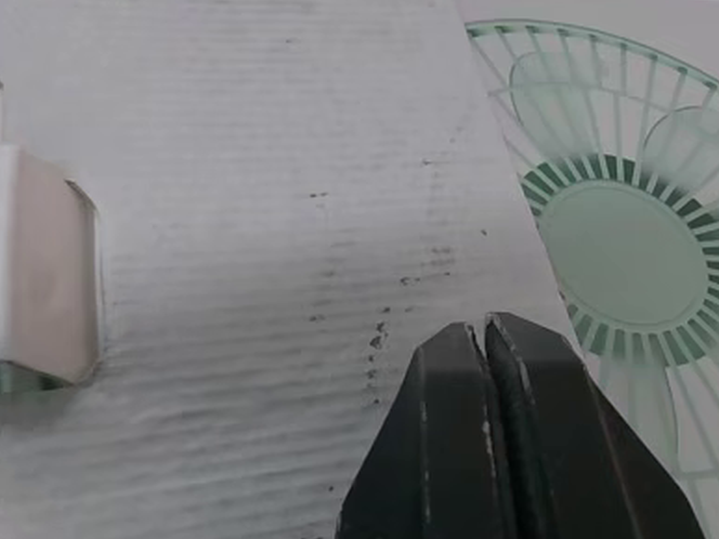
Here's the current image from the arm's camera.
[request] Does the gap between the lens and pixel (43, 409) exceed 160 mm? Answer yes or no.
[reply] No.
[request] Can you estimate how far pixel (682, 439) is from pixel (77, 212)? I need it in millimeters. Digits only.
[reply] 90
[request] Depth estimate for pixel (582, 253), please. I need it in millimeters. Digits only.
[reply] 114
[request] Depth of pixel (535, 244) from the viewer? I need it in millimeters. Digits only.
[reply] 116
